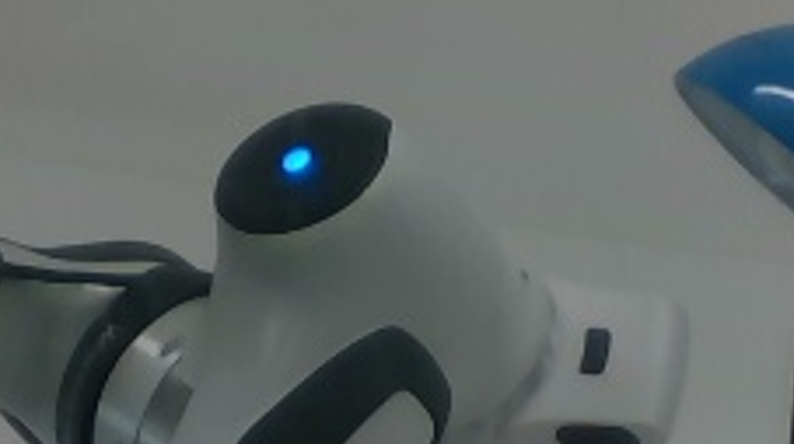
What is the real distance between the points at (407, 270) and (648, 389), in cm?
12.3
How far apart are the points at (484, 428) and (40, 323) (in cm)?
18.0
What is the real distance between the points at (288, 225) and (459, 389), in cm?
11.3
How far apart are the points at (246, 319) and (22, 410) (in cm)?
12.0
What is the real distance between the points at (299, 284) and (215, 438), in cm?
6.3
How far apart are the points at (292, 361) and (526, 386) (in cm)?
11.8
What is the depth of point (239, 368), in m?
0.767
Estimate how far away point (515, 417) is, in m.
0.841
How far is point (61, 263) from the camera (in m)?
0.835
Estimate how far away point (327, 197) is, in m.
0.757
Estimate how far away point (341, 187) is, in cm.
75.7
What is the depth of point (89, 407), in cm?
81.4
